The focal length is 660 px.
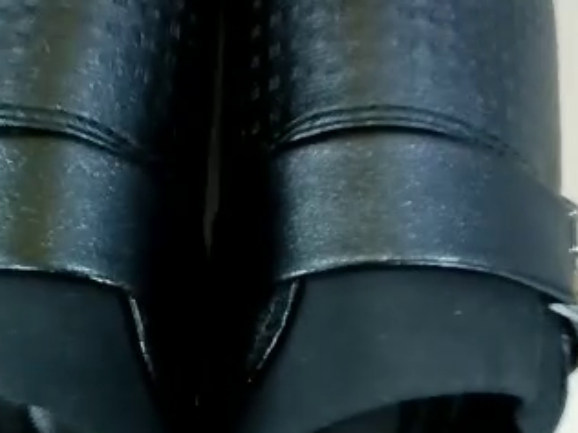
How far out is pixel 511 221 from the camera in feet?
0.321

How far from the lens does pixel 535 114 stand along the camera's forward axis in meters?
0.113

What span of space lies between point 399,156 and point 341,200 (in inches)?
0.44

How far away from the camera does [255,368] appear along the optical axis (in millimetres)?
94

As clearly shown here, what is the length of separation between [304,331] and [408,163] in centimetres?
2.9

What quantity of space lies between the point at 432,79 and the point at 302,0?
2.6 centimetres

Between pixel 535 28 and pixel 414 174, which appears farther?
pixel 535 28

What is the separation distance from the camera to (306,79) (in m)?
0.107

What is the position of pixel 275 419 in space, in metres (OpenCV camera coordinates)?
(-0.001, 0.028, 0.089)

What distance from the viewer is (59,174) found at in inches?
3.67

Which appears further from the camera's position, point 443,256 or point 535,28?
point 535,28

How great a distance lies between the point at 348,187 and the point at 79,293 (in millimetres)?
42

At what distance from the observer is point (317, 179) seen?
10.0cm

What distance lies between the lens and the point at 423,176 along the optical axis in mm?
97

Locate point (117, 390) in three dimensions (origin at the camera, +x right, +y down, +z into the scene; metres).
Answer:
(-0.024, 0.025, 0.089)

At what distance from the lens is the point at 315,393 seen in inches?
3.47

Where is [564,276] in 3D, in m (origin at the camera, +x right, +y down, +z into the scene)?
(0.044, 0.009, 0.100)

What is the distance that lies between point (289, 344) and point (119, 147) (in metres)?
0.040

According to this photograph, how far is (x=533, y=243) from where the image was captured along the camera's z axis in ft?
0.323

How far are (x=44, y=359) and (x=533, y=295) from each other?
0.072 meters
